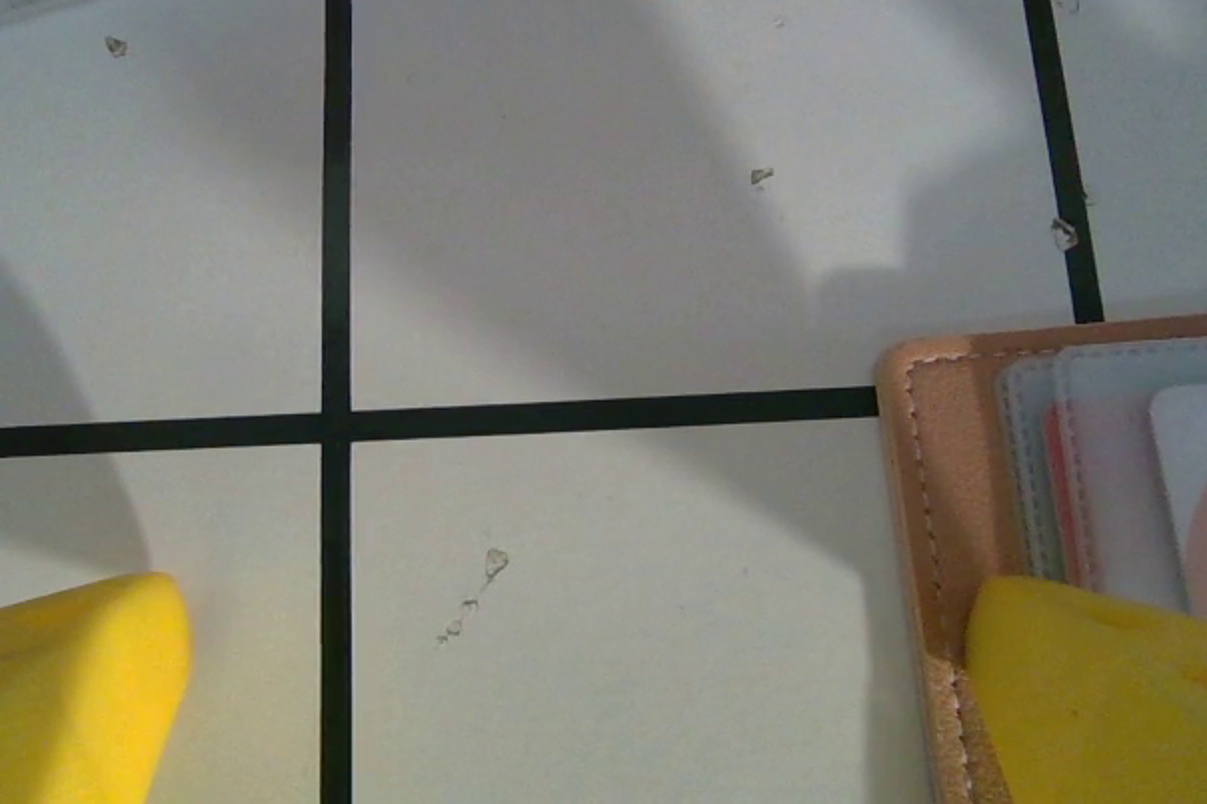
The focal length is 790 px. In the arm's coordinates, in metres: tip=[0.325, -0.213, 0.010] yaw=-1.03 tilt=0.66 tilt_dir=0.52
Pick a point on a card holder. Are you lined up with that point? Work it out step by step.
Card holder: at (958, 513)
Spot straight below the gripper: (576, 610)
Error right in the picture: about 0.048 m
Error up in the picture: about 0.012 m
Picture right, in the arm's axes = (cos(yaw), sin(yaw)) = (cos(-1.03), sin(-1.03)) = (0.515, -0.857)
Picture up, in the arm's axes = (-sin(yaw), cos(yaw)) = (0.857, 0.515)
Move = error right * picture right + error up * picture up = 0.048 * (0.515, -0.857) + 0.012 * (0.857, 0.515) = (0.035, -0.035) m
Target = tip + move = (0.325, -0.213) + (0.035, -0.035) = (0.360, -0.248) m
Distance to move = sqrt(0.035^2 + (-0.035)^2) = 0.049 m
Lined up (within 0.02 m)? 0.049 >= 0.02, so no
